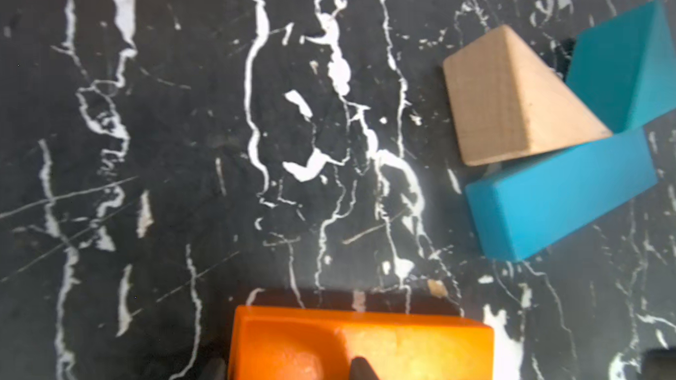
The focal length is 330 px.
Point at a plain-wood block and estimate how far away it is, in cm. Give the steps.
Location: (517, 112)
Opposite edges: (509, 27), (538, 153)
Size in pixels = sqrt((538 - 509)^2 + (153 - 27)^2) = 129 px
True size ≈ 3.9 cm
Distance from the camera = focal length * true size / size in pixels = 330 * 3.9 / 129 = 10.0 cm
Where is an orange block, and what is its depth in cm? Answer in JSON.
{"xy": [295, 349], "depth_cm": 8.9}
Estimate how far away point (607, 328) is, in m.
0.151
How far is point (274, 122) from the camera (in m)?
0.112
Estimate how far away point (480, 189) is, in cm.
12.6
